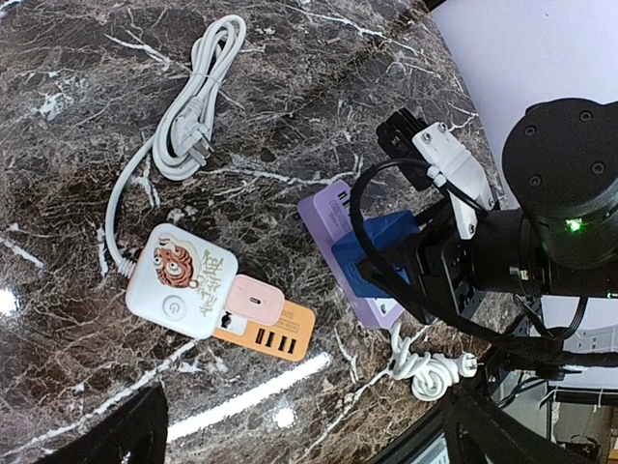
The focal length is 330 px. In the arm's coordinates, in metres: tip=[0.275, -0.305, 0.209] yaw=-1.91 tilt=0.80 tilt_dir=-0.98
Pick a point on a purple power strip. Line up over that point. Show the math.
Purple power strip: at (324, 215)
Spot straight below the gripper: (184, 339)
Offset right in the picture ≈ 0.124 m
Offset up in the picture ≈ 0.114 m
Picture right, in the arm's axes = (cos(yaw), sin(yaw)) = (cos(-1.91), sin(-1.91)) = (-0.333, -0.943)
Picture up, in the arm's axes = (-sin(yaw), cos(yaw)) = (0.943, -0.333)
Move = offset right · picture right + offset up · picture up = 0.124 · (-0.333, -0.943) + 0.114 · (0.943, -0.333) = (0.066, -0.155) m
Goal = tip + move = (0.275, -0.305) + (0.066, -0.155) = (0.341, -0.460) m
Distance to move = √(0.066² + (-0.155)²) = 0.168 m
Lined up before the move (within 0.02 m)? 0.168 ≥ 0.02, so no
